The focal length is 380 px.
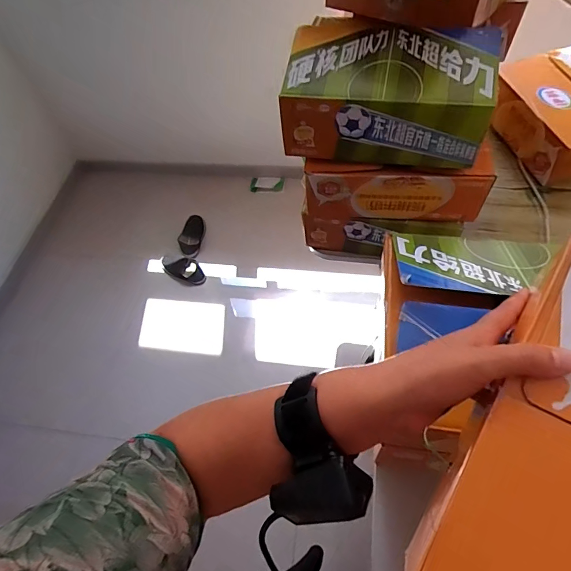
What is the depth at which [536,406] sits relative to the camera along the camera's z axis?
23.4cm

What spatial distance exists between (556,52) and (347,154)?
2.388 feet

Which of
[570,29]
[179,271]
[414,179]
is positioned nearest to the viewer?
[414,179]

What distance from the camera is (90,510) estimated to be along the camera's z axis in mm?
216

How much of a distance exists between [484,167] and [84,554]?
70.2cm

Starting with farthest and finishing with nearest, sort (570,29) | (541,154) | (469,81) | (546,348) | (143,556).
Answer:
1. (570,29)
2. (541,154)
3. (469,81)
4. (546,348)
5. (143,556)

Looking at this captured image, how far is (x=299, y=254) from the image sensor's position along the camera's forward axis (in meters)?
2.067

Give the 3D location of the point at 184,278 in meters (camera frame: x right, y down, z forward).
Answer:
(-0.448, -0.032, 1.712)

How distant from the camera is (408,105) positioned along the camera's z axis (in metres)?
0.548

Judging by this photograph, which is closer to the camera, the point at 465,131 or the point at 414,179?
the point at 465,131

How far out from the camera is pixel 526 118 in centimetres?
87.3

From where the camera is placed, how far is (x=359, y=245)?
81.0 centimetres

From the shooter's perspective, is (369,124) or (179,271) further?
(179,271)

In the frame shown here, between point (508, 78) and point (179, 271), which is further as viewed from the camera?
point (179, 271)

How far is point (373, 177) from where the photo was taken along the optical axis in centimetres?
64.8

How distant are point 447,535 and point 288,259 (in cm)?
184.6

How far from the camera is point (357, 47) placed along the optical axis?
57.7 cm

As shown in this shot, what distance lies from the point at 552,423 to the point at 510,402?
2.4cm

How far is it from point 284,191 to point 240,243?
1.181ft

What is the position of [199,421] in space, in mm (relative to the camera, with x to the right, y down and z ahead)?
(-70, 111, 313)

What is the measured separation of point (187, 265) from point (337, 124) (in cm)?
125.8

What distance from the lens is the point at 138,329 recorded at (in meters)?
1.615

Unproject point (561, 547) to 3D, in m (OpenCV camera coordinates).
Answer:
(0.150, 0.143, 0.209)
